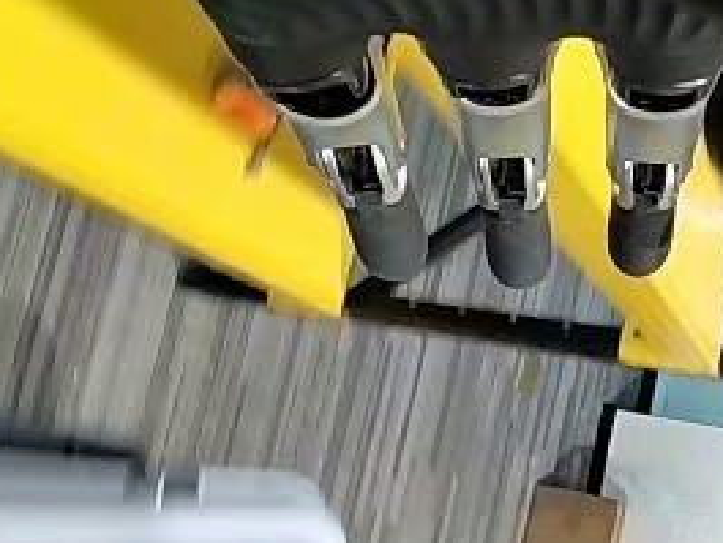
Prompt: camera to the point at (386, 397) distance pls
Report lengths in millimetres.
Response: ~1162 millimetres

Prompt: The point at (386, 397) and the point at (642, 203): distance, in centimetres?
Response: ~101.0 centimetres

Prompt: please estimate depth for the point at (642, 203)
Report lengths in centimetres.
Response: ~16.9 centimetres

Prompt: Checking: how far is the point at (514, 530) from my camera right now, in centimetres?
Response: ~145.1 centimetres

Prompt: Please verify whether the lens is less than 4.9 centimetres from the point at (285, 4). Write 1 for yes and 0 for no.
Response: 0

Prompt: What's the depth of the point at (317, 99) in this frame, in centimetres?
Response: ~13.3 centimetres

